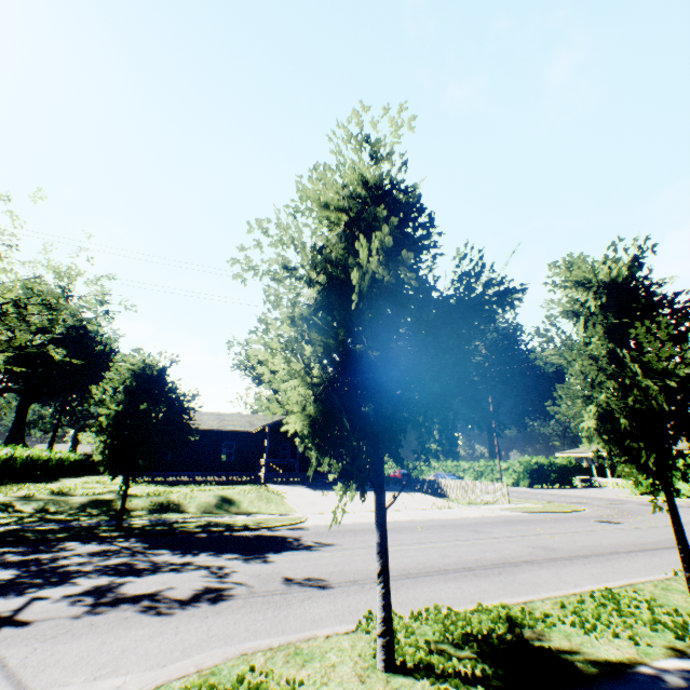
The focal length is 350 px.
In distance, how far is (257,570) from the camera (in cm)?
770

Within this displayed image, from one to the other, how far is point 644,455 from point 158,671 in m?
8.27

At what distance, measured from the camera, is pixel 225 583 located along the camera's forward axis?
6843mm

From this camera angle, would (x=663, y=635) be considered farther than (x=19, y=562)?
No

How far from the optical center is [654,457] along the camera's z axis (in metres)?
6.64

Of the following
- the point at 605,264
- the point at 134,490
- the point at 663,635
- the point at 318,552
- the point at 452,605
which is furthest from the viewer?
the point at 134,490

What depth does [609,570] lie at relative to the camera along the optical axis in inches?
315

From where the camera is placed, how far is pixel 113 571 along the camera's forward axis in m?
7.51

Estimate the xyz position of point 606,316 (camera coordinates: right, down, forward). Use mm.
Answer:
(6113, -670, 8095)

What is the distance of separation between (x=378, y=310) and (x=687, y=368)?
6.13 meters

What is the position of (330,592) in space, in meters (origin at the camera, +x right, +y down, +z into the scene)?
(-0.26, 4.61, 6.47)

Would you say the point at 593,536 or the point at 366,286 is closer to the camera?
the point at 366,286

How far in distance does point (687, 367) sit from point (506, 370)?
12.6ft

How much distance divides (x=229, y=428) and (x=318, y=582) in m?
24.9

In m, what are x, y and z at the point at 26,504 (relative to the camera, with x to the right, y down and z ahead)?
(-14.66, 7.33, 15.90)

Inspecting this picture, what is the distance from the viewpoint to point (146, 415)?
11.9m

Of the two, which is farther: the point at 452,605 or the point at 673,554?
the point at 673,554

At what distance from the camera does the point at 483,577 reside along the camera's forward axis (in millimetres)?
7431

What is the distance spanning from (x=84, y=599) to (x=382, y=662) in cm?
538

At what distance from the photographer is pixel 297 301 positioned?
527 centimetres

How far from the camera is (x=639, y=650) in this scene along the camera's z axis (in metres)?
4.28

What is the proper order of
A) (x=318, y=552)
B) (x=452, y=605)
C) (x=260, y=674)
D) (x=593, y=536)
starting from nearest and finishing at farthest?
(x=260, y=674) < (x=452, y=605) < (x=318, y=552) < (x=593, y=536)

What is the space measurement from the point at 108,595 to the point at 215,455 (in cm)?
2501
